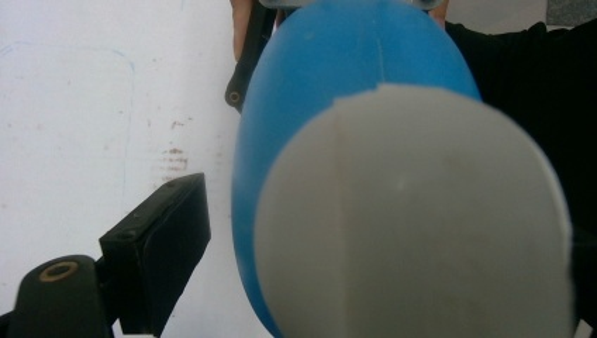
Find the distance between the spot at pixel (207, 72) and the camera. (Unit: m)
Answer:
0.378 m.
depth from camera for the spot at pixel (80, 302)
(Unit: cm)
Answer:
5.5 cm.
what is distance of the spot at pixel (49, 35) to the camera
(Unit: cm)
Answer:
38.0 cm.
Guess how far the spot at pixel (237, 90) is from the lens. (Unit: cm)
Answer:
14.9 cm.
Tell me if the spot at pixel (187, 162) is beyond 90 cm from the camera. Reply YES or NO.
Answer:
NO.
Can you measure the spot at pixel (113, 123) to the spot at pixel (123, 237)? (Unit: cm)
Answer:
37.5 cm.
